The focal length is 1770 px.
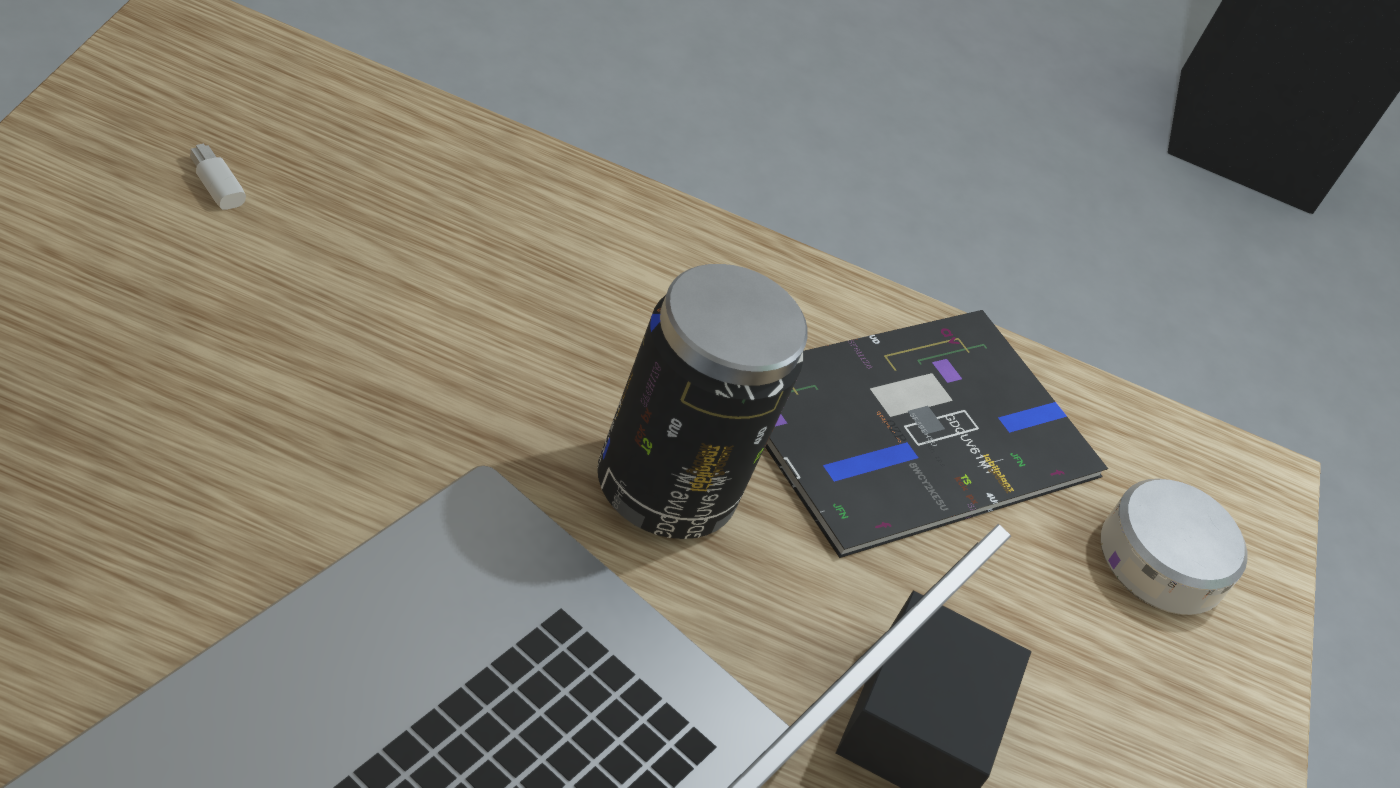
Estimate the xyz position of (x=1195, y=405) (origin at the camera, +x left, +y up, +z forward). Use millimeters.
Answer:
(-612, -14, 2184)

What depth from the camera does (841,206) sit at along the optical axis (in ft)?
7.393

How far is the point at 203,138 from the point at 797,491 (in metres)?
0.438

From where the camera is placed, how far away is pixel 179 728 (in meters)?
0.831

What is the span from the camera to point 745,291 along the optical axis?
3.099 ft

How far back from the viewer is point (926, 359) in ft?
3.802

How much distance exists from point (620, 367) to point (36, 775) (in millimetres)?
428

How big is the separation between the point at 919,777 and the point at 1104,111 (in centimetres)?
182.5

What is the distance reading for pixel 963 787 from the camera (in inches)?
36.09

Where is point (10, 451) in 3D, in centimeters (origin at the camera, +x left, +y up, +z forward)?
(36.0, -3.0, 92.3)

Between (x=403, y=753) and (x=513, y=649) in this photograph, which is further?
(x=513, y=649)

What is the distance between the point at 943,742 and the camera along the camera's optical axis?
909 millimetres

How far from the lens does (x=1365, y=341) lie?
2.374 m

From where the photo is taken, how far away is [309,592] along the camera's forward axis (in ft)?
2.959

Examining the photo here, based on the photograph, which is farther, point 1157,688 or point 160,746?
point 1157,688

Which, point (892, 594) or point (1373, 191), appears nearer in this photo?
point (892, 594)

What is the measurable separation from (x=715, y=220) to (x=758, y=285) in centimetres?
26.6
